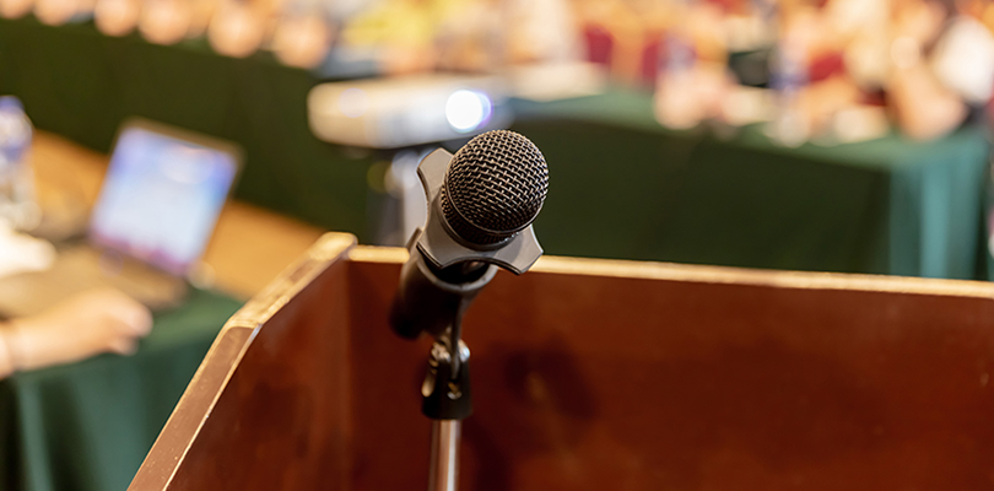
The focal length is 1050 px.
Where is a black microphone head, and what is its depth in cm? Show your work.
Pixel: (493, 187)
Endpoints: (462, 237), (525, 138)
Apparent span = √((525 - 462)² + (237 - 138)²) = 117 px
Actual span ≈ 5.9 cm
Distance = focal length · actual span / apparent span = 1050 · 5.9 / 117 = 52.9 cm
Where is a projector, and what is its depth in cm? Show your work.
Pixel: (408, 109)
Endpoints: (309, 114), (506, 104)
Apparent span = √((506 - 309)² + (114 - 104)²) = 197 px
Actual span ≈ 27.1 cm
Distance = focal length · actual span / apparent span = 1050 · 27.1 / 197 = 144.4 cm
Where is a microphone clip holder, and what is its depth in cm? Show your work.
Pixel: (447, 383)
Endpoints: (446, 419), (447, 339)
Apparent span = √((447 - 446)² + (419 - 339)²) = 80 px
Actual span ≈ 4.5 cm
Distance = focal length · actual span / apparent span = 1050 · 4.5 / 80 = 59.1 cm
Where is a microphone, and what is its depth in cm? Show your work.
Pixel: (469, 231)
Endpoints: (415, 336), (518, 135)
Apparent span = √((518 - 415)² + (336 - 135)²) = 226 px
Actual span ≈ 11.5 cm
Distance = focal length · actual span / apparent span = 1050 · 11.5 / 226 = 53.4 cm
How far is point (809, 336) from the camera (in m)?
0.69
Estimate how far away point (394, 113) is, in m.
1.39
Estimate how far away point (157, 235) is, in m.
1.13
